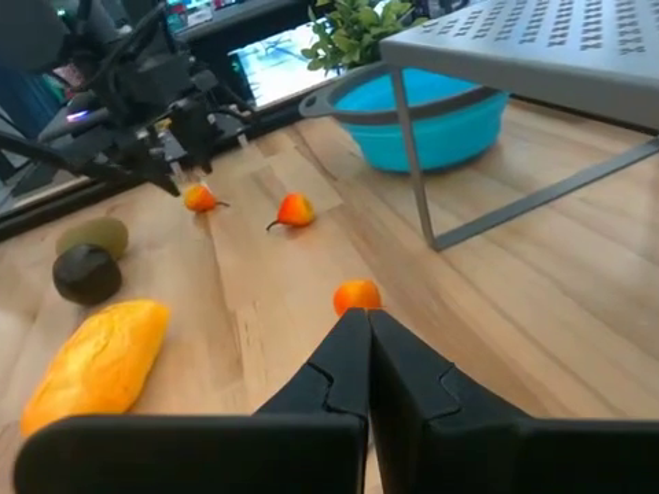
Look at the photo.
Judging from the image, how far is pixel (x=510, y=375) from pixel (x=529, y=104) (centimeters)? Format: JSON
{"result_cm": 38.1}

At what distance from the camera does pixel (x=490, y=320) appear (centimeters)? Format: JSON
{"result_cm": 26.8}

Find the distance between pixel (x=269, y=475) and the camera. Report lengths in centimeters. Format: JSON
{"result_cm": 3.5}

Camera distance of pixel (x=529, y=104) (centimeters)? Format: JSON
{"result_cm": 50.7}

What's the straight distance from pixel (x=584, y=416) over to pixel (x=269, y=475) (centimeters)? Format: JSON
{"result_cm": 22.0}

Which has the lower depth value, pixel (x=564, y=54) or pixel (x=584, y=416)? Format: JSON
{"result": "pixel (x=564, y=54)"}

